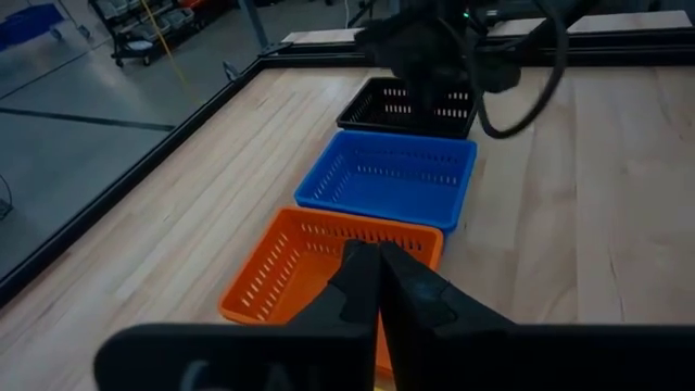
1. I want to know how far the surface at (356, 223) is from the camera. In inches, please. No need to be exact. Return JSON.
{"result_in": 12}
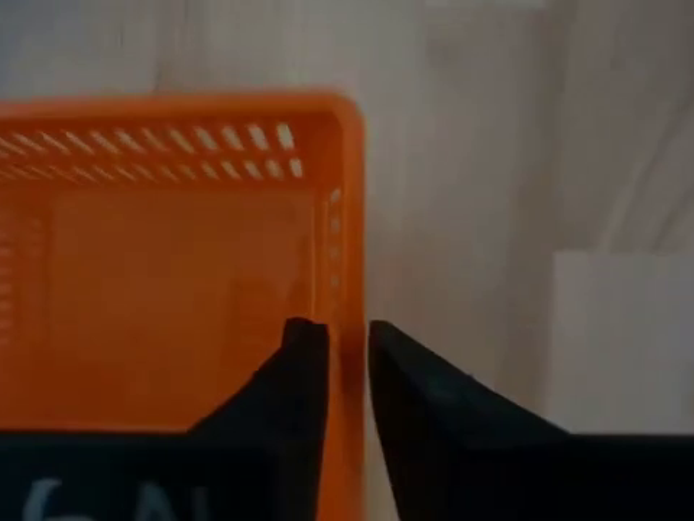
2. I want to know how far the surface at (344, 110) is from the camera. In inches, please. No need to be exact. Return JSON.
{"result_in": 4}
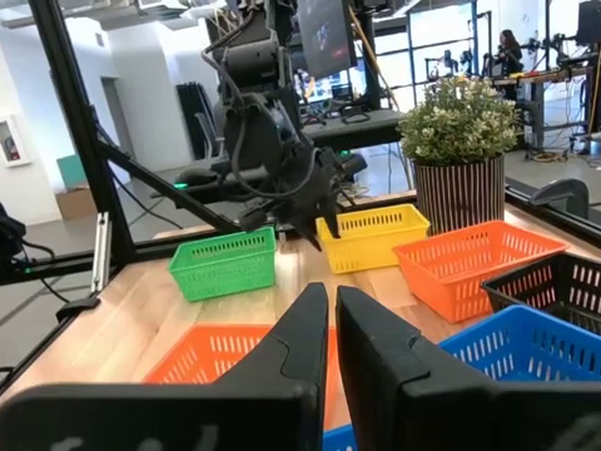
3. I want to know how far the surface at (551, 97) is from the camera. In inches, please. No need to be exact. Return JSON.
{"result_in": 150}
